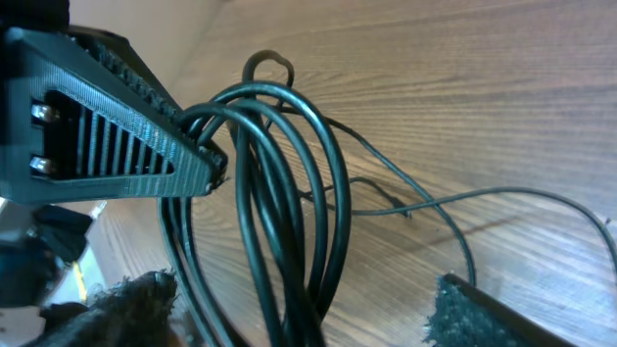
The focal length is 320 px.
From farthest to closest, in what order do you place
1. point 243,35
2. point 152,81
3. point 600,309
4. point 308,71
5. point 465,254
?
point 243,35
point 308,71
point 465,254
point 600,309
point 152,81

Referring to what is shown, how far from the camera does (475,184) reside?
11.78 inches

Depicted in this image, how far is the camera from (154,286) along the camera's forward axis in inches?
3.16

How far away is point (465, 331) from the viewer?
77mm

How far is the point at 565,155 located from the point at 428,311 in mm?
176

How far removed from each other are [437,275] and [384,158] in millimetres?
144

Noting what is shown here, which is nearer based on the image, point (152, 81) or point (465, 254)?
point (152, 81)

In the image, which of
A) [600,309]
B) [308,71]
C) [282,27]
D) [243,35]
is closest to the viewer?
[600,309]

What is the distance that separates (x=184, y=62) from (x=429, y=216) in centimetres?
91.0

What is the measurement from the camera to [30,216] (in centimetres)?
287.1

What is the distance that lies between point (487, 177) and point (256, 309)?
0.303m

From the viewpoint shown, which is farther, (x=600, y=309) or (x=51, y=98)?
(x=600, y=309)

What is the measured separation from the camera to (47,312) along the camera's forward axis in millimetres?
383

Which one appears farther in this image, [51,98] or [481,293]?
[51,98]

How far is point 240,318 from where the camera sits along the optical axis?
1.341ft

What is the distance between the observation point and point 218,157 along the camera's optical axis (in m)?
0.129

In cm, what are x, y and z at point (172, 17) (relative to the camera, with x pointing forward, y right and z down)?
(91.9, -39.5, -45.6)

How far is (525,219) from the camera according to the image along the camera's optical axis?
26.4 centimetres

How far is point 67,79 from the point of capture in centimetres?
10.9

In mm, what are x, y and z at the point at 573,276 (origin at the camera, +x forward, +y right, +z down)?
(231, 194, 75)

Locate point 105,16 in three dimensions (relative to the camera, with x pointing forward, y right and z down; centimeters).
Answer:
(81.5, -52.7, -40.8)

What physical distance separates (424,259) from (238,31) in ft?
2.427

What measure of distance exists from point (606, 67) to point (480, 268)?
0.674 feet
